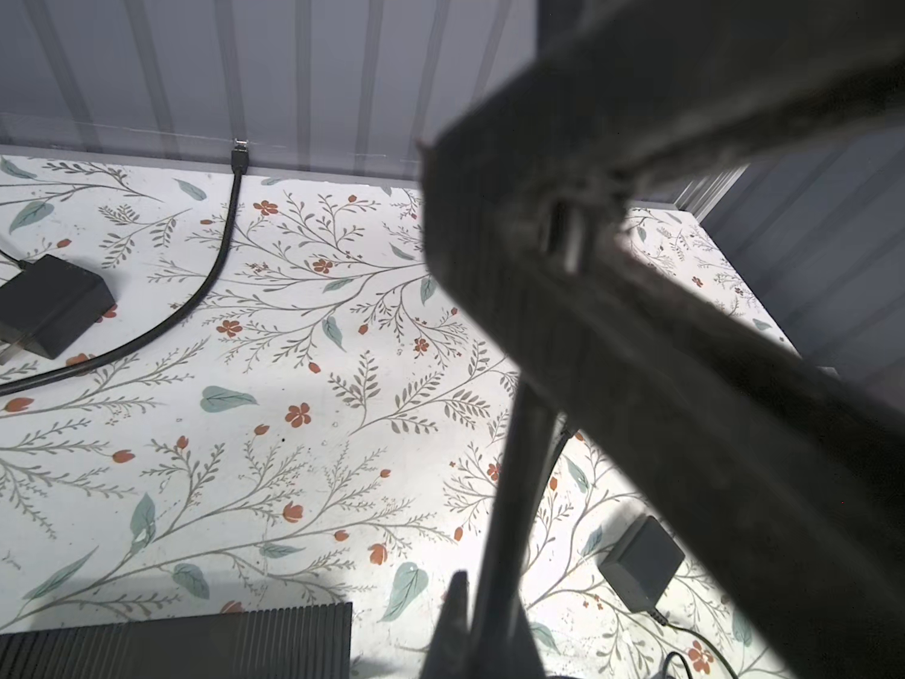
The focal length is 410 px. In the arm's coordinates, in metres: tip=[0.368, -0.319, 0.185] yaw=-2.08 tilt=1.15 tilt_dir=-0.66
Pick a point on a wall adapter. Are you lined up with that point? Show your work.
Wall adapter: pixel (47, 305)
Where the gripper would land if lowered vertically: (378, 657)
Gap right in the image: about -0.215 m
Gap up in the image: about 0.153 m
Image right, in the arm's axes = (cos(yaw), sin(yaw)) = (cos(-2.08), sin(-2.08)) = (-0.487, -0.873)
Image up, in the arm's axes = (-sin(yaw), cos(yaw)) = (0.873, -0.487)
Move = gap right * image right + gap up * image up = -0.215 * (-0.487, -0.873) + 0.153 * (0.873, -0.487) = (0.238, 0.113) m
Target = tip + move = (0.368, -0.319) + (0.238, 0.113) = (0.606, -0.206) m
Length of the move = sqrt(0.238^2 + 0.113^2) = 0.263 m
Lined up (within 0.02 m)? 0.263 >= 0.02, so no
